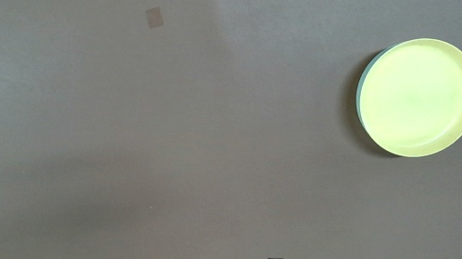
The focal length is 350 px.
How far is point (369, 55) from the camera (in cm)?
57.4
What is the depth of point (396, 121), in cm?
58.6
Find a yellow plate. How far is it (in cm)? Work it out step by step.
Location: (416, 87)
Endpoints: (415, 39), (415, 156)
Size in the image = 156 - 39 = 117 px
Real size ≈ 19.2 cm
Distance from the camera = focal length × real size / size in the image = 350 × 19.2 / 117 = 57.4 cm
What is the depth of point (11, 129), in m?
0.596
